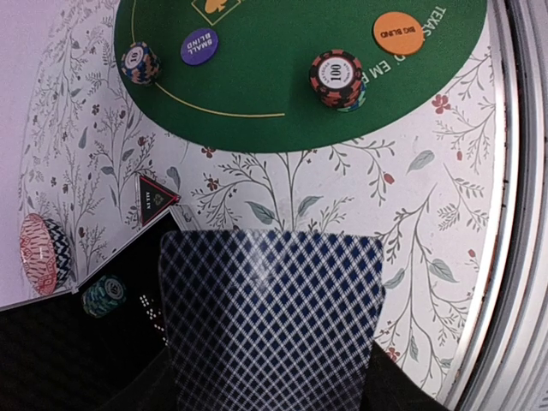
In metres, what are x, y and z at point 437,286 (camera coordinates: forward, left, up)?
(0.226, -0.149, -0.076)

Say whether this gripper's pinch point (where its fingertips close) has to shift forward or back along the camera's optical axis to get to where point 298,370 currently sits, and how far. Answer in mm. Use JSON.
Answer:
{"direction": "back", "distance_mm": 24}

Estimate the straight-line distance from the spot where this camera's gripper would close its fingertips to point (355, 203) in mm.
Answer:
177

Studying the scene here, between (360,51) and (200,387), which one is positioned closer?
(200,387)

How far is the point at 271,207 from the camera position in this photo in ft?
0.883

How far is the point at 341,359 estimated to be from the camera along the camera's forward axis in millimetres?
69

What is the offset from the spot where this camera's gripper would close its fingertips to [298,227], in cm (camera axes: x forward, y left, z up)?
(16.9, -2.4, 2.9)

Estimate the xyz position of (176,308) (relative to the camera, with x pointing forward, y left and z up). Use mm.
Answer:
(70, 25, -28)

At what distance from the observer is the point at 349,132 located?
0.806 ft

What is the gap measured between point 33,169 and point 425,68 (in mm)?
586

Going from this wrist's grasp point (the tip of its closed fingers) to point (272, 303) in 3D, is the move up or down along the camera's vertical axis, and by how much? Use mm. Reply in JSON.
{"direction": "up", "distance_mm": 26}

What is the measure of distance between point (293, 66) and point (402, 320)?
0.850 ft

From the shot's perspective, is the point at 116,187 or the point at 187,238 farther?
the point at 116,187

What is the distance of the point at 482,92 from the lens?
8.22 inches

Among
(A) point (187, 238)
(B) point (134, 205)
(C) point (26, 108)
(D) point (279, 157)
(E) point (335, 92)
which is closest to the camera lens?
(A) point (187, 238)

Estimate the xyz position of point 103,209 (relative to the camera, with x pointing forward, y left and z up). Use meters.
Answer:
(0.334, 0.217, -0.010)

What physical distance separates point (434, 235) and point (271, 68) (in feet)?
0.707

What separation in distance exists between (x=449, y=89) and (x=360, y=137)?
9.9cm

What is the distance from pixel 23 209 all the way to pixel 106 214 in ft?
0.852

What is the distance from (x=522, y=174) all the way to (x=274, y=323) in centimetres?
29.0

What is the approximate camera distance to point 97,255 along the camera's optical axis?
34.0cm

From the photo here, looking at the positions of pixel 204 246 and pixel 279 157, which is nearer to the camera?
pixel 204 246

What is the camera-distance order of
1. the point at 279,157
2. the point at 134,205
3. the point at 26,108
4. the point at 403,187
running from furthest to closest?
the point at 26,108 > the point at 134,205 > the point at 279,157 > the point at 403,187

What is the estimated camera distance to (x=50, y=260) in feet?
1.130

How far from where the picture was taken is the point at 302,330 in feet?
0.231

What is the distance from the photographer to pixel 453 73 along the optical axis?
21.5 cm

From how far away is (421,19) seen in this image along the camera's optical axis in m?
0.220
